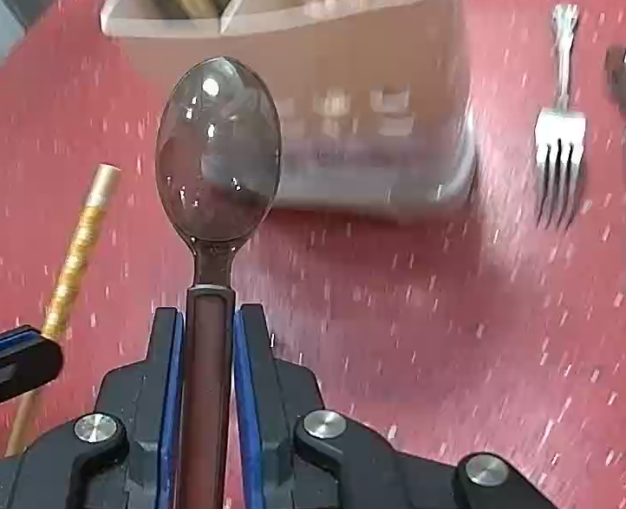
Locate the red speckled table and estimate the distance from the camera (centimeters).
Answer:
(435, 423), 21.9 centimeters

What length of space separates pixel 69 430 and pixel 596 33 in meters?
0.38

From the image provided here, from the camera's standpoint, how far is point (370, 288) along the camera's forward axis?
26.2 centimetres

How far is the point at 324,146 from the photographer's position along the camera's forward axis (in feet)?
0.80

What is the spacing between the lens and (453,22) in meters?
0.18

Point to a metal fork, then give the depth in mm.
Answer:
(561, 128), 255 mm

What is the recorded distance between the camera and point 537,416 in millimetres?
208

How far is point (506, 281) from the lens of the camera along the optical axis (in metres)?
0.24

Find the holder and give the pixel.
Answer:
(305,85)

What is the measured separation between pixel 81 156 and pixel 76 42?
7.93 inches

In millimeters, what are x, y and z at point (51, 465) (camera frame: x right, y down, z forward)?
(-37, 33, 68)

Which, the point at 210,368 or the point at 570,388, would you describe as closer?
the point at 210,368

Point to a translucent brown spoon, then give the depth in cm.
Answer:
(218, 154), 12.9 cm

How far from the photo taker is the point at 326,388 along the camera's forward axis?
0.789 feet

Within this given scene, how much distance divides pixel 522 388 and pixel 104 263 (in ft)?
0.81

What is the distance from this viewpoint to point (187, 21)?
0.811ft

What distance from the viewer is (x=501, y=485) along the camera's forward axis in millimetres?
74

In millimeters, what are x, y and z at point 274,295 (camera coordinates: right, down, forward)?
(-20, 21, 274)

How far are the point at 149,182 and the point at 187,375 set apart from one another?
256 mm

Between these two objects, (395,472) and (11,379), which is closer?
(395,472)

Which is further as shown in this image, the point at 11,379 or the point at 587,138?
the point at 587,138
